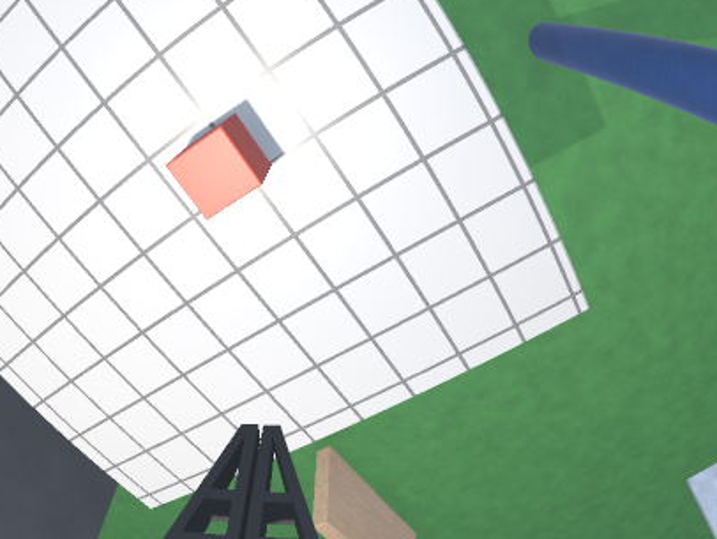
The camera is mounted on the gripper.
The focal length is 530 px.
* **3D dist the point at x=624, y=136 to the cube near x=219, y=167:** 1.098 m.
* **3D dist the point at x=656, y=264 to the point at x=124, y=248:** 1.328 m.
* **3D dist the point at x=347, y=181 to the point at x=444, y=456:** 1.396 m.
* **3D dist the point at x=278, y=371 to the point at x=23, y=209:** 0.284 m.
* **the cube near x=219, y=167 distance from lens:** 0.348 m.
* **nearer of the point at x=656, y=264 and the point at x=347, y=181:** The point at x=347, y=181.
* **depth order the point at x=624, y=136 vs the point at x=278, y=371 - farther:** The point at x=624, y=136.
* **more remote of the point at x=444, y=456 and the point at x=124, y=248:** The point at x=444, y=456.
